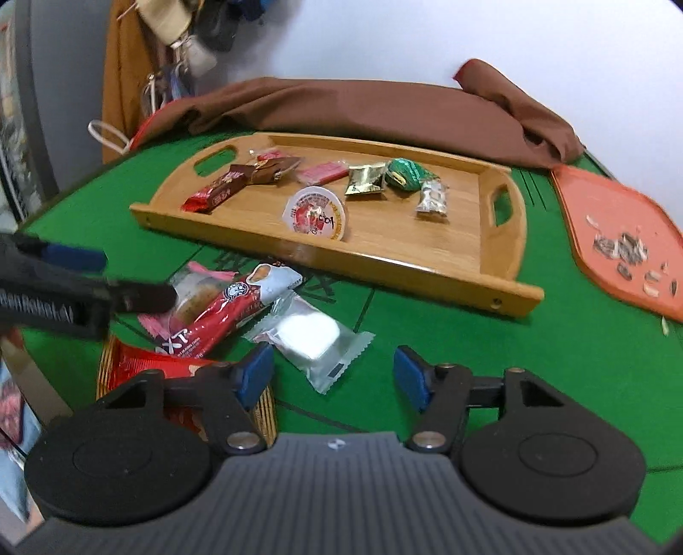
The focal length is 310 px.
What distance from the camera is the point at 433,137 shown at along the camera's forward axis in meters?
0.468

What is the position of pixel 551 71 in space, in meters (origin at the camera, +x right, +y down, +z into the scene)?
(0.653, -0.611, 0.661)

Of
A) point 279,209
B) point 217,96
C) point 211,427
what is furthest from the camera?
point 217,96

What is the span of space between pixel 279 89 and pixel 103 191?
1.218 ft

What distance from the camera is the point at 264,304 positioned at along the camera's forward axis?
20.5 centimetres

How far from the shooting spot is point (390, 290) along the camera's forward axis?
22.6 centimetres

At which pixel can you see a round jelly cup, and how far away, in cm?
(316,216), 23.2 cm

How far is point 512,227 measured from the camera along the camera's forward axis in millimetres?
229

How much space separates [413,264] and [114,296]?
0.576ft

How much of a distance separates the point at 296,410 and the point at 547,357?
0.535 feet

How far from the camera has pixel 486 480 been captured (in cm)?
4.2

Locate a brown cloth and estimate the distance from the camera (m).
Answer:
(384, 111), 0.499 m

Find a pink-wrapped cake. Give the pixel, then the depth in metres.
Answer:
(192, 294), 0.191 metres

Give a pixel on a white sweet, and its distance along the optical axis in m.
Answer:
(312, 336), 0.181 m

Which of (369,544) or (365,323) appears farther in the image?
(365,323)

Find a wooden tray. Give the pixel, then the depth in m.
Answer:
(384, 260), 0.208 m

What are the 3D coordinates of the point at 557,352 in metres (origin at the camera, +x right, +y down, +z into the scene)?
(0.151, 0.055, 0.176)

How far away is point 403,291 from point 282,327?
9.0 centimetres

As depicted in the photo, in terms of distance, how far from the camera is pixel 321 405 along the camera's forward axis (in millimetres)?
158

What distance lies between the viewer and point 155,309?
0.153 m

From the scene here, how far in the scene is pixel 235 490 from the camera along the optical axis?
0.138ft

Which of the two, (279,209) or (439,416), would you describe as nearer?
(439,416)

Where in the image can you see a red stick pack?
[222, 316]
